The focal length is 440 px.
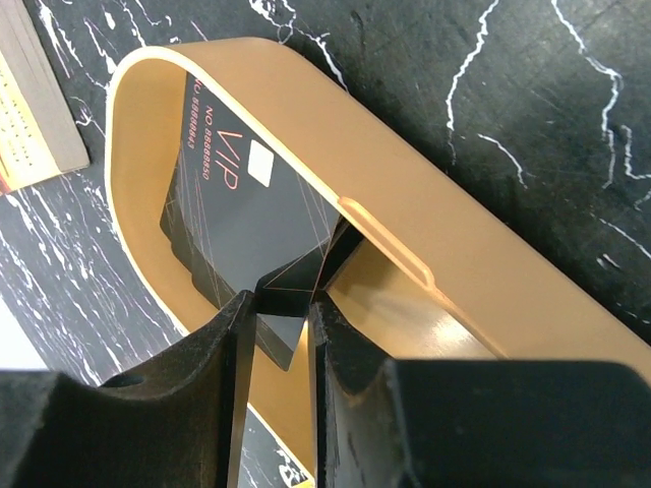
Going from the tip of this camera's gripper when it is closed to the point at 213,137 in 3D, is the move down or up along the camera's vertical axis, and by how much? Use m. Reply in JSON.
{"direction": "up", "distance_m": 0.050}

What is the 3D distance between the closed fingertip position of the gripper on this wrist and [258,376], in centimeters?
3.5

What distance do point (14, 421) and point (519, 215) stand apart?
0.367ft

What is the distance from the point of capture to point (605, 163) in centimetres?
9.8

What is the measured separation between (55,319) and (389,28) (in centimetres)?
54.0

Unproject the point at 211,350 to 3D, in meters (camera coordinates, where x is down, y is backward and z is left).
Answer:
(0.022, -0.089, 0.024)

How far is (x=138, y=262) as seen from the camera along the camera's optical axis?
0.169 meters

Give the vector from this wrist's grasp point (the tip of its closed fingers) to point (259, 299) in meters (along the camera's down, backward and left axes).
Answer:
(0.000, 0.000, 0.007)

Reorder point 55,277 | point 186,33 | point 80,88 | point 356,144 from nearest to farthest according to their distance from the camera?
point 356,144 → point 186,33 → point 80,88 → point 55,277

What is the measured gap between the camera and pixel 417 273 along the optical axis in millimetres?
86

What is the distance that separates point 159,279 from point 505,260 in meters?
0.128

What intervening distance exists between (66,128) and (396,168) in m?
0.226

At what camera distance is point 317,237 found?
120 mm

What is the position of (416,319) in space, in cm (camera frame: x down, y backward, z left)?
(2.5, -14.6, -3.0)

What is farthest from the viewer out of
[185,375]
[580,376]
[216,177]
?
[216,177]

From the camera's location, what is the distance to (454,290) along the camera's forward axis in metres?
0.085

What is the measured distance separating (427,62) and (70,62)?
0.204 metres

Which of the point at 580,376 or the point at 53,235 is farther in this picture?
the point at 53,235

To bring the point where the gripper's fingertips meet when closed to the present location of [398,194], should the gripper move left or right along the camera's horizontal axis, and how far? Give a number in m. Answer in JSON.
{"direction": "right", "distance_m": 0.031}

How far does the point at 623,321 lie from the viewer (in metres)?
0.109

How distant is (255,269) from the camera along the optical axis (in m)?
0.144

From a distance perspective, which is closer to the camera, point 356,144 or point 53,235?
point 356,144

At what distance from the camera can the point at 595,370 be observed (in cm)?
3.4

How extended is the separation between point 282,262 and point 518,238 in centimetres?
6.5

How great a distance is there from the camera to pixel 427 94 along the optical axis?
0.115 m

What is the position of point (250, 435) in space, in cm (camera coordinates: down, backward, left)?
(12.3, -27.9, 4.8)

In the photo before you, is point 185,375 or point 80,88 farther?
point 80,88
